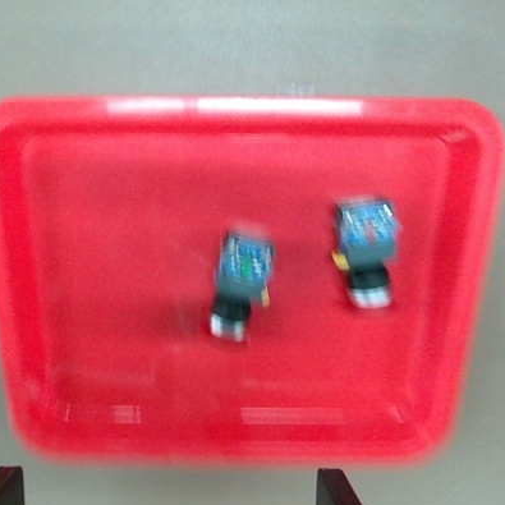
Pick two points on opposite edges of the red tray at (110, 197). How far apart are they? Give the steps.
Physical size ≈ 26.3 cm
Edges: (236, 461), (238, 98)
Apparent size = √((238 − 236)² + (461 − 98)²) = 363 px
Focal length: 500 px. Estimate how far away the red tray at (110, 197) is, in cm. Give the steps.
Depth = focal length × physical size ÷ apparent size = 500 × 26.3 ÷ 363 = 36.2 cm
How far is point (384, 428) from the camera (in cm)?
39.2
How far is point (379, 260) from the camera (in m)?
0.328
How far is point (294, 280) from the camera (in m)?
0.361
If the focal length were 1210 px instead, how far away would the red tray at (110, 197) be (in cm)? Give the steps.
Depth = focal length × physical size ÷ apparent size = 1210 × 26.3 ÷ 363 = 87.7 cm
